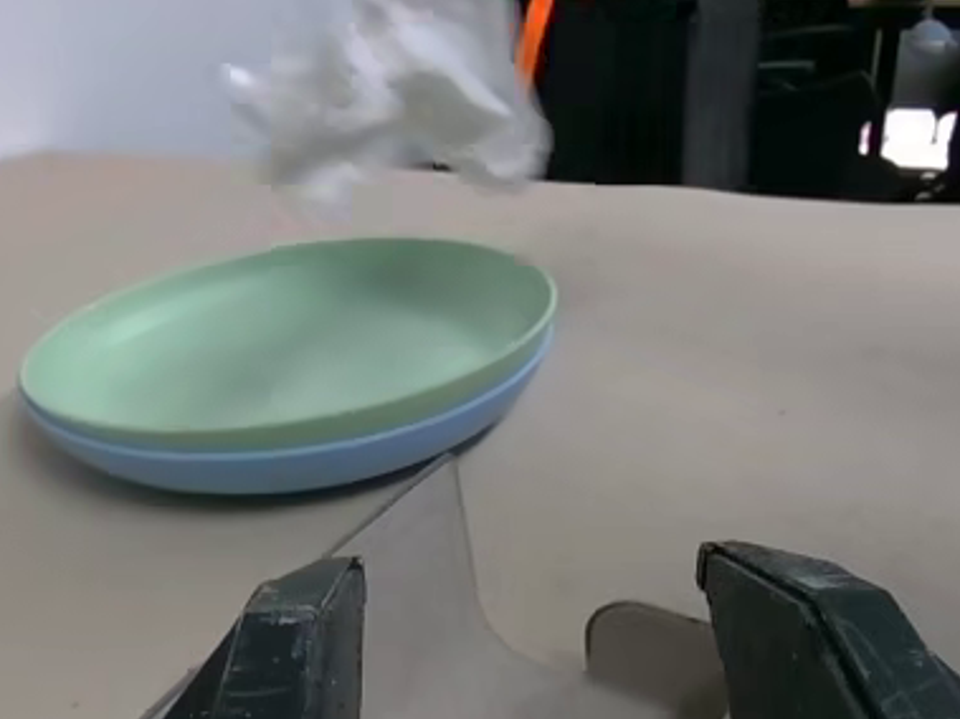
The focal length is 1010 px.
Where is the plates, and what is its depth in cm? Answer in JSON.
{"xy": [287, 370], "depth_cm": 36.7}
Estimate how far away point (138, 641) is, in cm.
24.3
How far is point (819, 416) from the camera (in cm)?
31.8
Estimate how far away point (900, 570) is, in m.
0.25
